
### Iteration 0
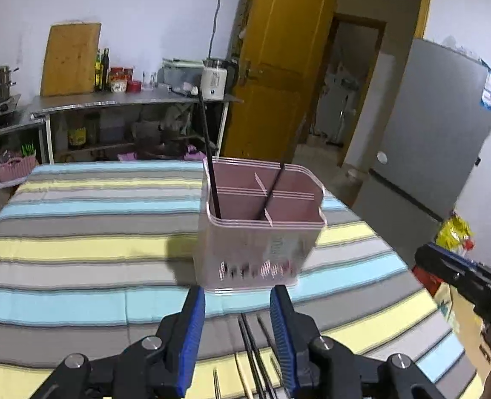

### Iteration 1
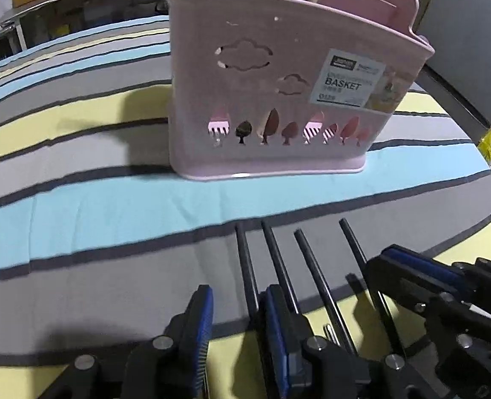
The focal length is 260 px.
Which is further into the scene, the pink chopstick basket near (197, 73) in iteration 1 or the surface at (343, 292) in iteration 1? The surface at (343, 292) in iteration 1
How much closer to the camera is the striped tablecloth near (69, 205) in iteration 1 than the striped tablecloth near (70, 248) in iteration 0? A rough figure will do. 7 inches
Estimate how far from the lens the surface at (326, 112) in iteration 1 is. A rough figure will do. 5 inches
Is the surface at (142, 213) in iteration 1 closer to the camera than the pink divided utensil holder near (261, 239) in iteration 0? Yes
